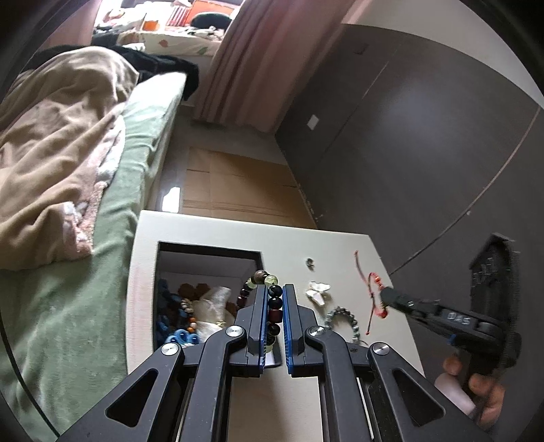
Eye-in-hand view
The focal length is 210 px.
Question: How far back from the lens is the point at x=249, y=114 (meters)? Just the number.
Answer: 1.345

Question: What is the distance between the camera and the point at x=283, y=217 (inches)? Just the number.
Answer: 41.0

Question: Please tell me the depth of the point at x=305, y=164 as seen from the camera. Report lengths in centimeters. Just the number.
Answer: 122.4

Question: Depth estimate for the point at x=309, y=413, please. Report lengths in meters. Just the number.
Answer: 0.169

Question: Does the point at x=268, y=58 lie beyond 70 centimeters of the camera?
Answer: Yes.

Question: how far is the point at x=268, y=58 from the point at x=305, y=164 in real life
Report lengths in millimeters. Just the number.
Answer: 784

